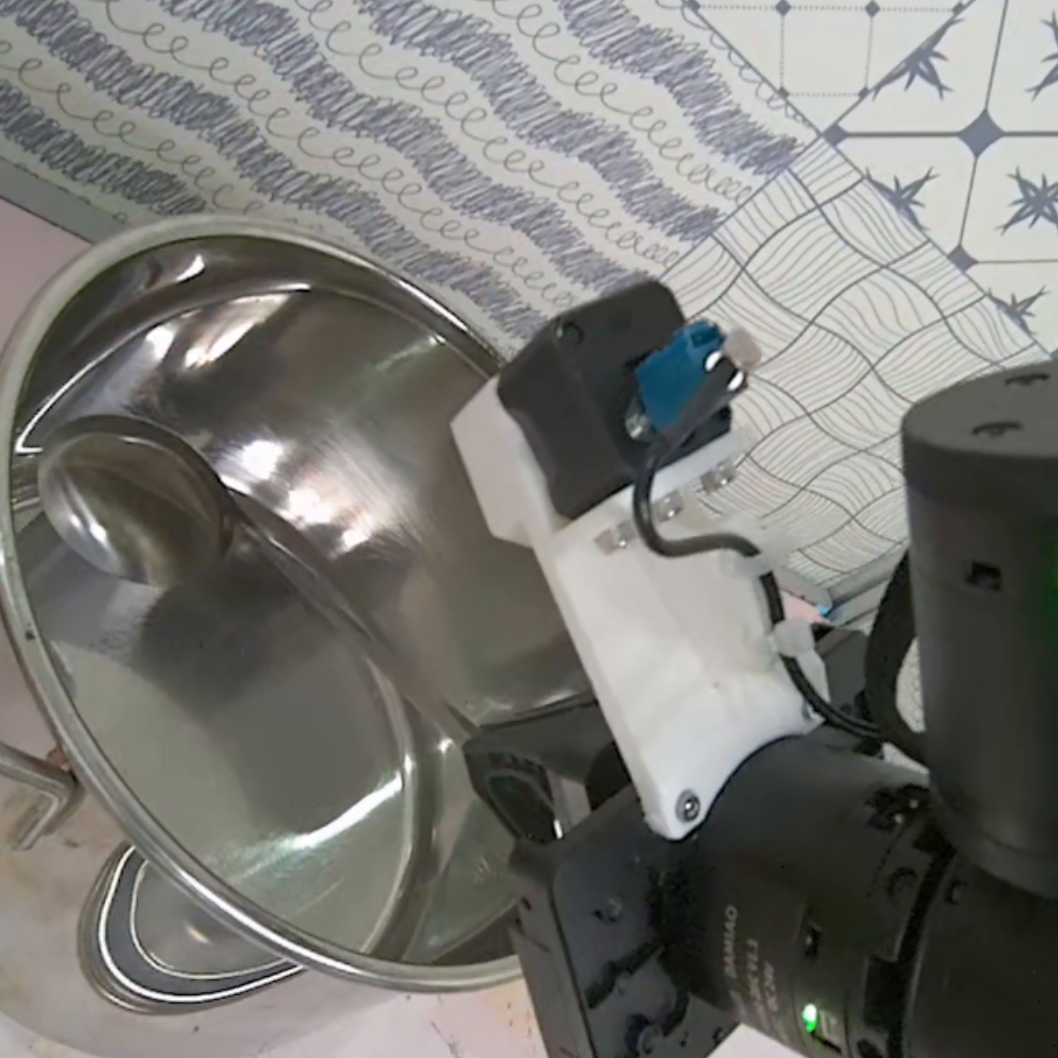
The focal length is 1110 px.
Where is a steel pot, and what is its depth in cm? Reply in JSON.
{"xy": [278, 780], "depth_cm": 50.9}
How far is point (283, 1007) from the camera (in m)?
0.428
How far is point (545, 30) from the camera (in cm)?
52.5
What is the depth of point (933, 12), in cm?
54.6
